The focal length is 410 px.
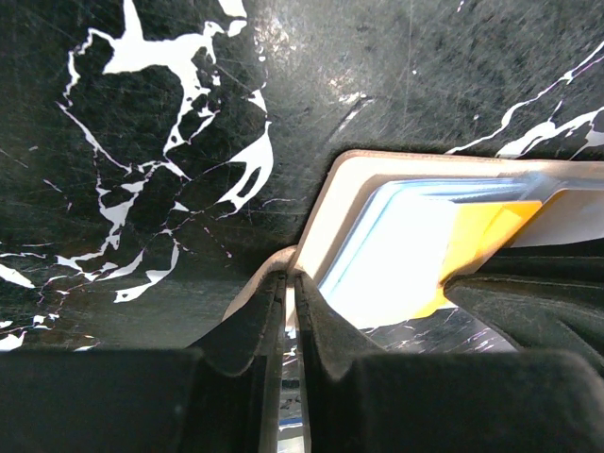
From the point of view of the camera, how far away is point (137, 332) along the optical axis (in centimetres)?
15.2

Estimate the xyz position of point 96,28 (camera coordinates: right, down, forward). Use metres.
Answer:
(-0.034, -0.033, 0.067)

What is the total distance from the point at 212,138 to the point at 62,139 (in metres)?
0.03

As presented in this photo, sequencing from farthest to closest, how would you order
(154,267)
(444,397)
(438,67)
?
(154,267), (438,67), (444,397)

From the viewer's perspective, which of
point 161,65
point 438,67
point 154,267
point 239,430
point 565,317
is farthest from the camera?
point 565,317

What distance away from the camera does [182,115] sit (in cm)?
8.5

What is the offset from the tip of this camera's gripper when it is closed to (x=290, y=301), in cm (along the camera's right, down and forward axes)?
(0.1, 0.9, 0.5)

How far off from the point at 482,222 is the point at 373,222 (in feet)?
0.15

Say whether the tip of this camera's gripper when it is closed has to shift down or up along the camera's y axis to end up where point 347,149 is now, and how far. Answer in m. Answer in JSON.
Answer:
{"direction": "up", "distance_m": 0.039}

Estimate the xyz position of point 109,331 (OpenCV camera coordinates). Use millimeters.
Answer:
(-70, 38, 146)

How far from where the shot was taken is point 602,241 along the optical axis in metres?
0.14

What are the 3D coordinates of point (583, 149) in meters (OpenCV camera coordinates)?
(0.099, -0.027, 0.144)

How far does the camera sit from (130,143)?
0.09 m

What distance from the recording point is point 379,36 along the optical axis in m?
0.08

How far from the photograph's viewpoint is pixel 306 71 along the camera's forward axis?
86 mm

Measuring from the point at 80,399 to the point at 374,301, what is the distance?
148mm

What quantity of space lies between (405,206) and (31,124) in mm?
98

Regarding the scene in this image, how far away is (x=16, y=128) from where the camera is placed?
0.250ft

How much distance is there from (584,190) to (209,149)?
0.457ft

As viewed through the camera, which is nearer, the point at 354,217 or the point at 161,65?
the point at 161,65

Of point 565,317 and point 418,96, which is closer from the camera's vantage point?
point 418,96

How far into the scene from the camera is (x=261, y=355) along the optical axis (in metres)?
0.08

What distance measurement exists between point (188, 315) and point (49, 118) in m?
0.09

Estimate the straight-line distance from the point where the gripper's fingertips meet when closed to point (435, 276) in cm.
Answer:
6.2

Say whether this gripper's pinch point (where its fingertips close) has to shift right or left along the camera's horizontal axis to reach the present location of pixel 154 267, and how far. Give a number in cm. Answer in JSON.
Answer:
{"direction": "left", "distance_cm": 4.0}

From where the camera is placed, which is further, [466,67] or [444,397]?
[466,67]

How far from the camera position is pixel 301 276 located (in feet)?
0.44
